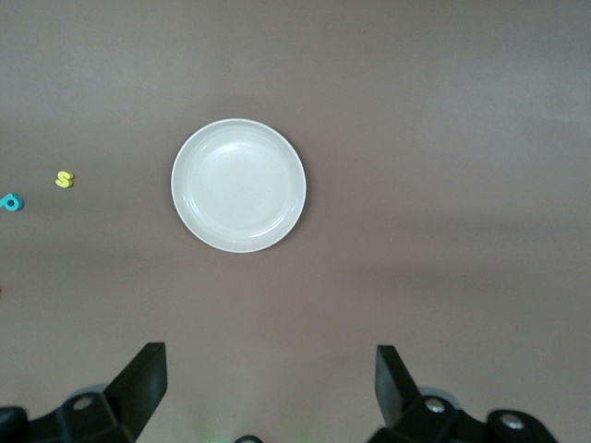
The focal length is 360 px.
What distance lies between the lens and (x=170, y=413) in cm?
65.2

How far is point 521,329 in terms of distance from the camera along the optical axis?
599mm

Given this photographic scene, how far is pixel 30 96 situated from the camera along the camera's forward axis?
0.520m

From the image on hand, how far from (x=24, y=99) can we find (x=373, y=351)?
674mm

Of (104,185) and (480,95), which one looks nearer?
(480,95)

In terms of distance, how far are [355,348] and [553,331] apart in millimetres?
336

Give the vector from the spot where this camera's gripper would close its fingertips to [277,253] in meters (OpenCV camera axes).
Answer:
(-0.022, -0.011, 0.411)

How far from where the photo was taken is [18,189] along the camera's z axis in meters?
0.556

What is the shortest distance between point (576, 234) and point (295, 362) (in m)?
0.503

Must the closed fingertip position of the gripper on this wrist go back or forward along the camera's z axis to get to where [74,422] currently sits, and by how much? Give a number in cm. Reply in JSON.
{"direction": "back", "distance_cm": 6.5}

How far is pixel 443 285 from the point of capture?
0.582 metres

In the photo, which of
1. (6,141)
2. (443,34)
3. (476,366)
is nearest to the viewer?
(443,34)

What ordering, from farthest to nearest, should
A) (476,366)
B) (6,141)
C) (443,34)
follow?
(476,366), (6,141), (443,34)

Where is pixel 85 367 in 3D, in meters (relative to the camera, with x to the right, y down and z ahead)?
(-0.380, 0.259, 0.633)

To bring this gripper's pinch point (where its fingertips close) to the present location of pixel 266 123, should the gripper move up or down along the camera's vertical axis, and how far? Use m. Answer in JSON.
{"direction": "up", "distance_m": 0.207}

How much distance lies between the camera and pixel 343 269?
578 mm

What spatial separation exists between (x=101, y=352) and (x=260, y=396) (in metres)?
0.293

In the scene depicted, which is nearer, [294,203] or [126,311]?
[294,203]

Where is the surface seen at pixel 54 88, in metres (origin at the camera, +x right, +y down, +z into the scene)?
(-0.355, -0.197, 0.517)

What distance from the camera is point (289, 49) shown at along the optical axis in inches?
19.68

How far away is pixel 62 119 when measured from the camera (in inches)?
20.79

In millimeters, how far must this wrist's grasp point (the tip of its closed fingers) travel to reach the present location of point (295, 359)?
489

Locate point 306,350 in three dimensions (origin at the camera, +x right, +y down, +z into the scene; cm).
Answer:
(1.4, 21.9, 61.4)

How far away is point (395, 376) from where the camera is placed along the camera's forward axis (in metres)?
0.122

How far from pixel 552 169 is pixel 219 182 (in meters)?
0.505

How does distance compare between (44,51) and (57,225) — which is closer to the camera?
(44,51)

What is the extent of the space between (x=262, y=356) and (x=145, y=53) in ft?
1.678
